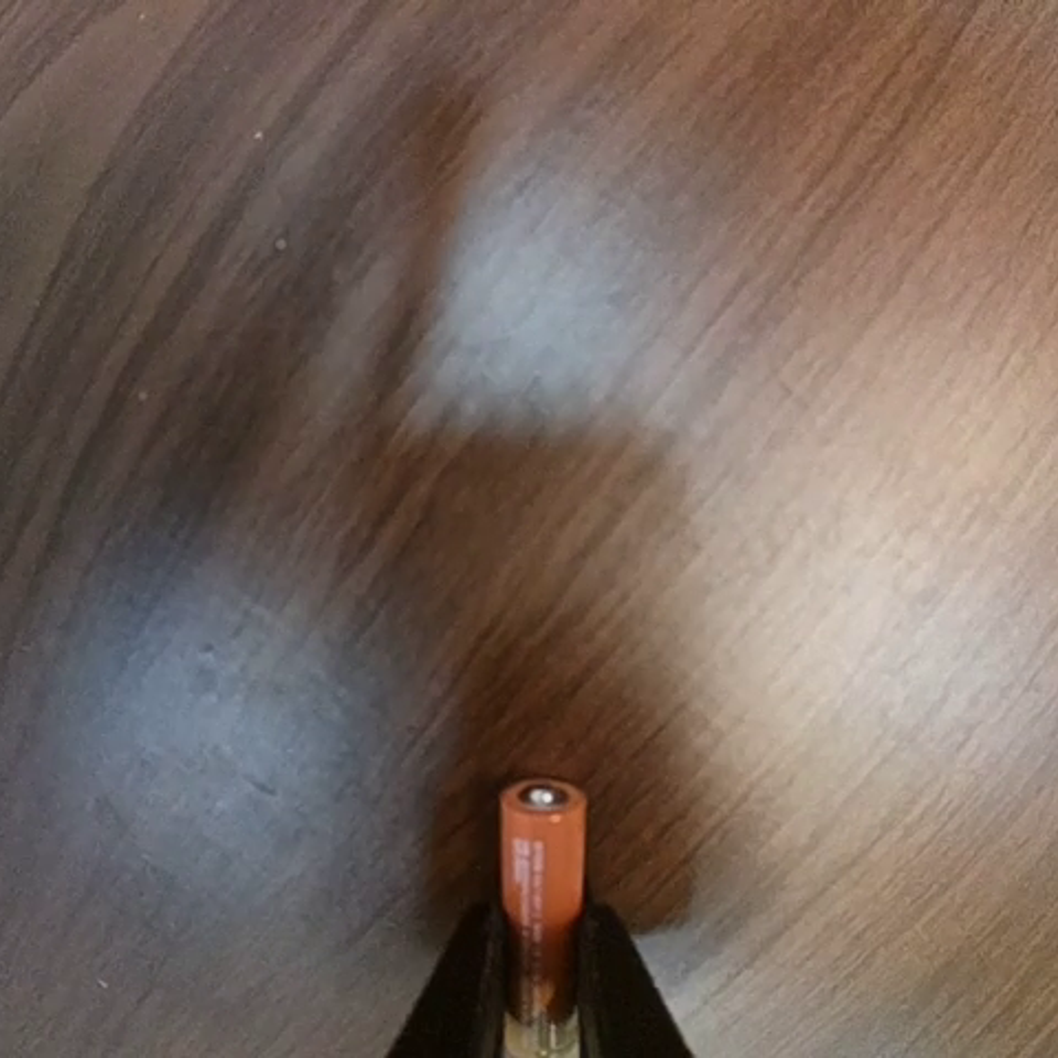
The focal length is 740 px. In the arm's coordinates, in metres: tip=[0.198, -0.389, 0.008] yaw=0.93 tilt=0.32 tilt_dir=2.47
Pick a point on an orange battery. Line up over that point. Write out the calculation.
Orange battery: at (543, 810)
Spot straight below the gripper: (543, 935)
Error right in the picture ≈ 0.000 m
Error up in the picture ≈ 0.022 m
Picture right, in the arm's axes = (cos(yaw), sin(yaw)) = (cos(0.93), sin(0.93)) = (0.598, 0.802)
Picture up, in the arm's axes = (-sin(yaw), cos(yaw)) = (-0.802, 0.598)
Move = error right × picture right + error up × picture up = 0.000 × (0.598, 0.802) + 0.022 × (-0.802, 0.598) = (-0.018, 0.013) m
New position = tip + move = (0.198, -0.389) + (-0.018, 0.013) = (0.180, -0.376) m
Length of the move = √((-0.018)² + 0.013²) = 0.022 m
Lined up before the move (within 0.02 m)? 0.022 ≥ 0.02, so no
